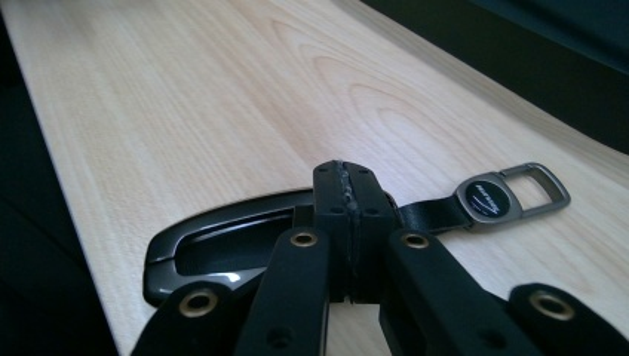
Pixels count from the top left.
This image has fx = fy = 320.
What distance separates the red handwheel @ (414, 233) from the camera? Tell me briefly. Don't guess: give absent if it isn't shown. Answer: absent
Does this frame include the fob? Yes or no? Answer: Yes
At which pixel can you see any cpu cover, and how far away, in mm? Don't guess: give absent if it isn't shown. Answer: absent
